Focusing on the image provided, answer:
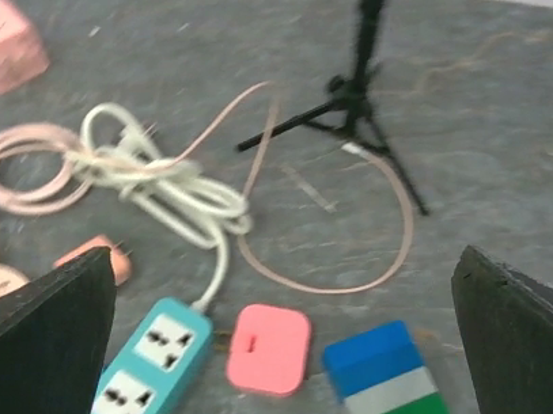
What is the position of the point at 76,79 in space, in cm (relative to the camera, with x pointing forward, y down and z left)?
(61.1, -13.3, 20.7)

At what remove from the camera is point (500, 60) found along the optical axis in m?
0.637

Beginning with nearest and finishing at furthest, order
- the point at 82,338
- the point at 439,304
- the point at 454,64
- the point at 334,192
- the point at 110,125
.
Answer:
the point at 82,338
the point at 439,304
the point at 334,192
the point at 110,125
the point at 454,64

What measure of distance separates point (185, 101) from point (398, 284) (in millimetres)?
280

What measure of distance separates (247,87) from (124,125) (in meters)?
0.131

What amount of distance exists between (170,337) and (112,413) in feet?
0.211

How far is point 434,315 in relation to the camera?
48.1cm

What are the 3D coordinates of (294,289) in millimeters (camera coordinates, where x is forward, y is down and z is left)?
(491, 69, -15)

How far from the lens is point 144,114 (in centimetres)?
58.8

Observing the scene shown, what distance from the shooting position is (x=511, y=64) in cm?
63.4

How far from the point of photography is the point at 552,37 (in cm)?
65.8

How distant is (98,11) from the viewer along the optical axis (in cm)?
66.7

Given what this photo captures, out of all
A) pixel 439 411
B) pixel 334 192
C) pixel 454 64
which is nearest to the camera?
pixel 439 411

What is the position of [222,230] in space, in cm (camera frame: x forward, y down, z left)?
(50.0, 1.9, 4.6)

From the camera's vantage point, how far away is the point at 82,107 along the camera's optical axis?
59.1cm

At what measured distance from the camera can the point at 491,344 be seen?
0.121m

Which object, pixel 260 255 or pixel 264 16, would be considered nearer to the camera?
pixel 260 255

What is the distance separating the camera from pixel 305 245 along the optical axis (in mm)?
513

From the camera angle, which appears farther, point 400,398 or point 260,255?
point 260,255

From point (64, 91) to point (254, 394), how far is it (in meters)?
0.363

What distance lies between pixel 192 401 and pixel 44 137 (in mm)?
285

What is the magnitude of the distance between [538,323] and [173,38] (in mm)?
604

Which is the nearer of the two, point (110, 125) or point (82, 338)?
point (82, 338)
